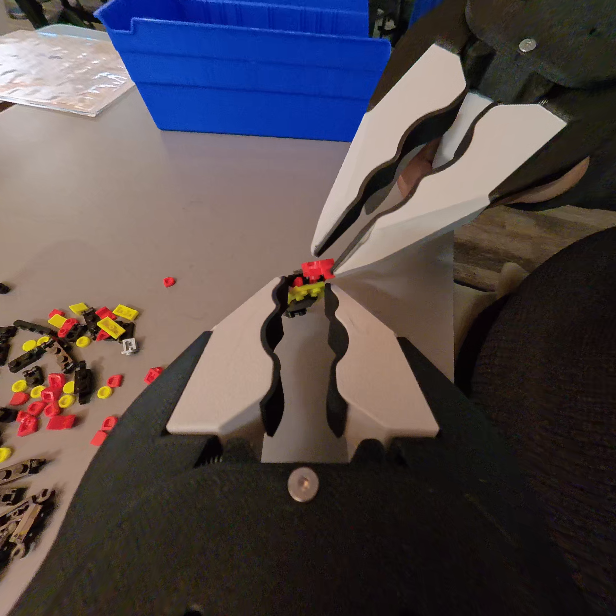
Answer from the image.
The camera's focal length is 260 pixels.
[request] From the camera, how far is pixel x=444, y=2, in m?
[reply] It's 0.113 meters away.
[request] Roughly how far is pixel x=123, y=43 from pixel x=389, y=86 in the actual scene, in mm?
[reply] I get 308 millimeters.
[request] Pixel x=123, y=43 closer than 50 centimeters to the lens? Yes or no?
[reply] Yes.
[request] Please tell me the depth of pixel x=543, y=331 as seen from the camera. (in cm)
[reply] Close to 18.2 centimeters.
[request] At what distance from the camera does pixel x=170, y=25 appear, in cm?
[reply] 24.2 centimeters from the camera.
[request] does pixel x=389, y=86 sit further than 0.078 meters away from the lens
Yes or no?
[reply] Yes.
